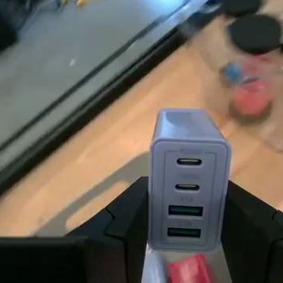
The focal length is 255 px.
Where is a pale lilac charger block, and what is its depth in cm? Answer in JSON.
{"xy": [188, 177], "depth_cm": 8.8}
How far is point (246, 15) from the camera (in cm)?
23.5
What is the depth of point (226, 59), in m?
0.212
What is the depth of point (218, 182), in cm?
8.8
